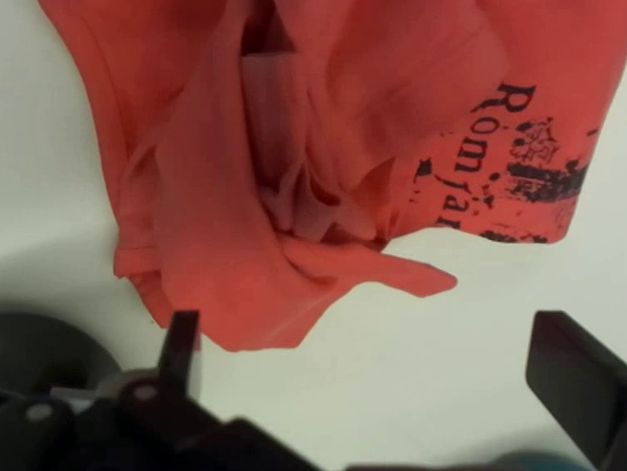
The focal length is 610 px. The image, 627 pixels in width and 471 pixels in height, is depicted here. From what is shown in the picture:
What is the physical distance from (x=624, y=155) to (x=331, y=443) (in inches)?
8.43

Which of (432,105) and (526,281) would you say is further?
(526,281)

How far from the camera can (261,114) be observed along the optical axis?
0.208 metres

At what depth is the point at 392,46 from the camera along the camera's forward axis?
0.219m

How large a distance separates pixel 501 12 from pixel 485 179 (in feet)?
0.221

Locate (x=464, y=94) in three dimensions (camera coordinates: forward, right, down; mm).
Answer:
(230, 54, -51)

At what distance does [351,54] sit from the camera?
0.719ft

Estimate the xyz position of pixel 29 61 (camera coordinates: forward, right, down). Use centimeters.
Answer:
(25.8, -12.5, -7.7)

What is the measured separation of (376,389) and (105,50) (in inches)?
8.74

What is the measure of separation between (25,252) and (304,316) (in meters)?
0.138

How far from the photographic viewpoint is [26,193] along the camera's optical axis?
273mm

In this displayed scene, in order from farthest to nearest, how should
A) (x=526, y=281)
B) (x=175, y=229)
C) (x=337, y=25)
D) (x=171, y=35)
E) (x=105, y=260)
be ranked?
(x=526, y=281) > (x=105, y=260) > (x=171, y=35) > (x=175, y=229) > (x=337, y=25)

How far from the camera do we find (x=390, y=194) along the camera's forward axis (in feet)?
0.821

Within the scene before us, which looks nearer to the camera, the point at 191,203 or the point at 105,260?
the point at 191,203

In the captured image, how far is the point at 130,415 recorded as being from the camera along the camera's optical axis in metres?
0.104

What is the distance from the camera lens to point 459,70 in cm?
22.5

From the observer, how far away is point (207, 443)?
0.091 meters
